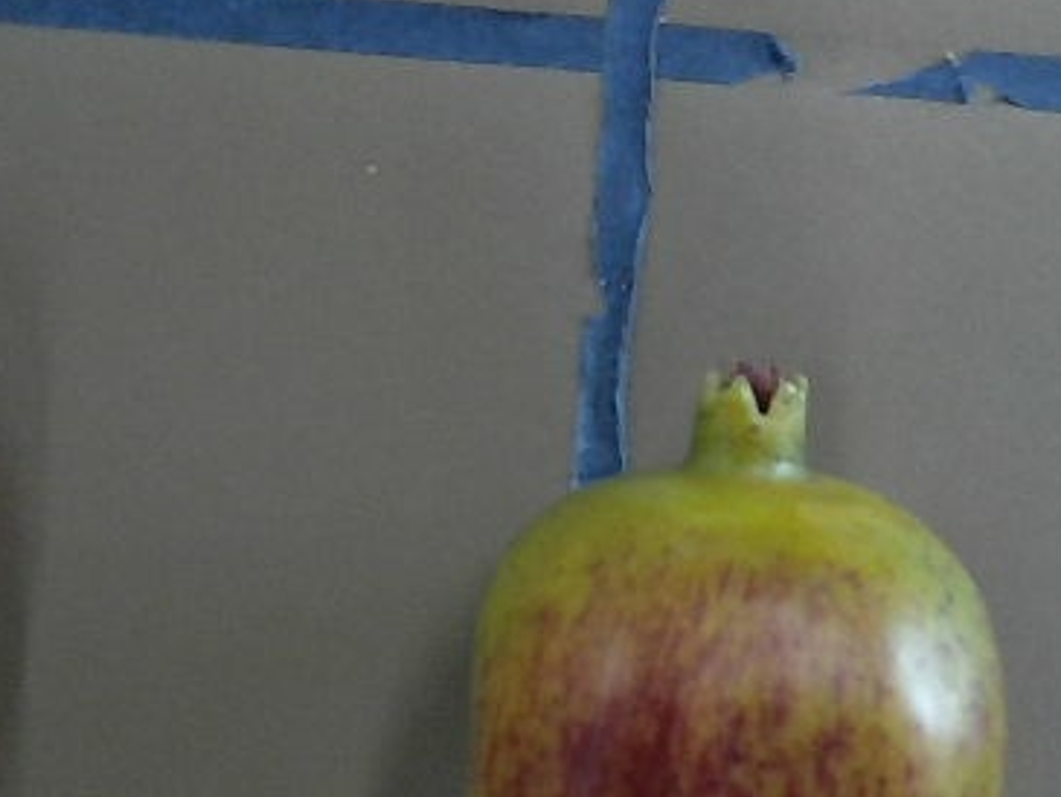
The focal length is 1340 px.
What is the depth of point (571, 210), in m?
0.232
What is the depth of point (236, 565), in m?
0.223
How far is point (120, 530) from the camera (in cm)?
22.2
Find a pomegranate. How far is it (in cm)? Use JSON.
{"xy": [739, 705], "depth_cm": 15.3}
